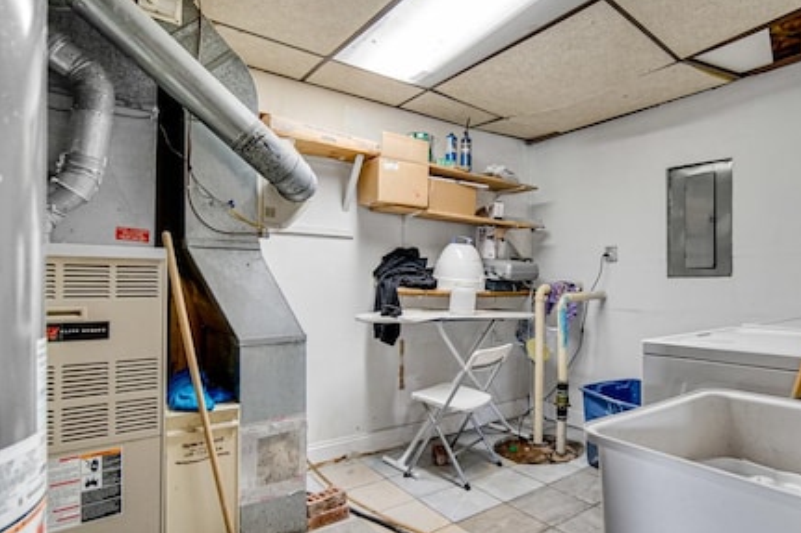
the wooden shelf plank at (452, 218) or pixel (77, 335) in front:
pixel (77, 335)
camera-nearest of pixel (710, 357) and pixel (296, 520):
pixel (710, 357)
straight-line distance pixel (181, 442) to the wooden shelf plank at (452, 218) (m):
1.6
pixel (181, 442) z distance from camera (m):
1.8
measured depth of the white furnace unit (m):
1.6
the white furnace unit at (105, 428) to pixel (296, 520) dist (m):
0.7
